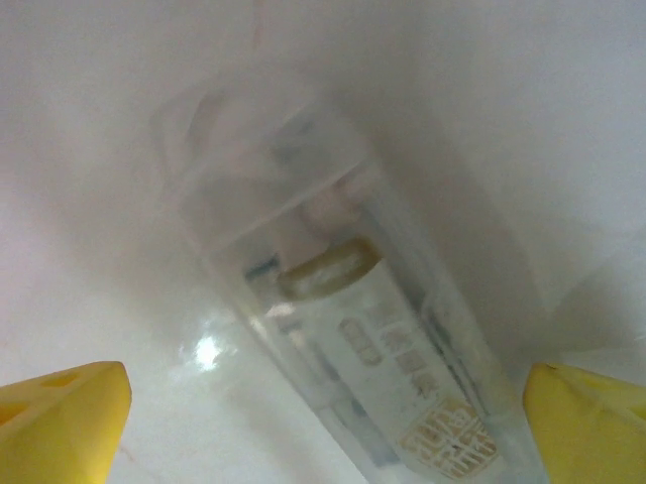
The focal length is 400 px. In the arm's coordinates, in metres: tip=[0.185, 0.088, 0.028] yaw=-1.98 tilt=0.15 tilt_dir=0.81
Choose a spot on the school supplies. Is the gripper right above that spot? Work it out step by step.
School supplies: pixel (353, 353)
Spot straight below the gripper: (326, 384)
Error right in the image ≈ 0.006 m
Error up in the image ≈ 0.012 m
Image right, in the arm's axes = (cos(yaw), sin(yaw)) = (cos(-1.98), sin(-1.98)) = (-0.398, -0.917)
Image up, in the arm's axes = (-sin(yaw), cos(yaw)) = (0.917, -0.398)
Move = error right × image right + error up × image up = 0.006 × (-0.398, -0.917) + 0.012 × (0.917, -0.398) = (0.009, -0.010) m
Goal = tip + move = (0.185, 0.088) + (0.009, -0.010) = (0.194, 0.078) m
Distance to move = √(0.009² + (-0.010)²) = 0.013 m
Lined up (within 0.02 m)? 0.013 < 0.02, so yes
